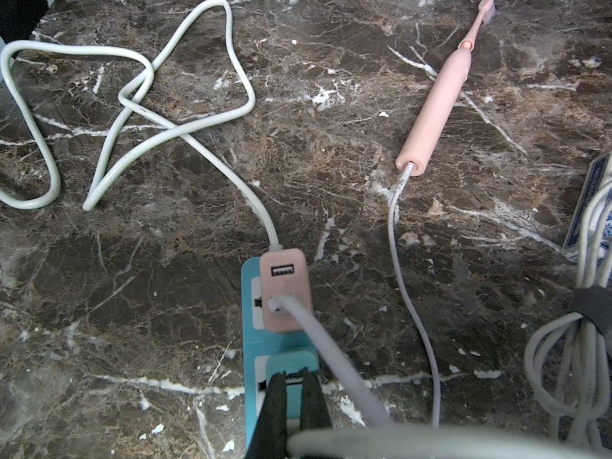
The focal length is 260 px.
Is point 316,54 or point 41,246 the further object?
point 316,54

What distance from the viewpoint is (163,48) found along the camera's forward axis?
12.06 inches

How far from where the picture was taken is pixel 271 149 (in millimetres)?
254

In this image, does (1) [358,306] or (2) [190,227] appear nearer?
(1) [358,306]

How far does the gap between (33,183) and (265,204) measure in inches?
9.66

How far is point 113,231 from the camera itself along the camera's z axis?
23.0cm

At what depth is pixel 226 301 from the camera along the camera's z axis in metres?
0.207

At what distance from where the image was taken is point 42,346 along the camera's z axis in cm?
19.8

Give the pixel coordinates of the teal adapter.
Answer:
(290, 363)

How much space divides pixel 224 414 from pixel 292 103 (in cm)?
26.8

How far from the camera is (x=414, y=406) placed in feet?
0.593

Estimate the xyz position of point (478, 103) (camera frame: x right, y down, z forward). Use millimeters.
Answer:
(167, -114, 264)

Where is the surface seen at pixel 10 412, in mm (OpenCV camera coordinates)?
(-230, 132, 182)

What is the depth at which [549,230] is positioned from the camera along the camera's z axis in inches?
8.68

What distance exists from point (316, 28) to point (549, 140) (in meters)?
0.260

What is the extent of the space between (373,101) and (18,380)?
1.274 ft

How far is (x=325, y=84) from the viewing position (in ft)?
0.914

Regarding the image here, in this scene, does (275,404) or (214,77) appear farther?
(214,77)
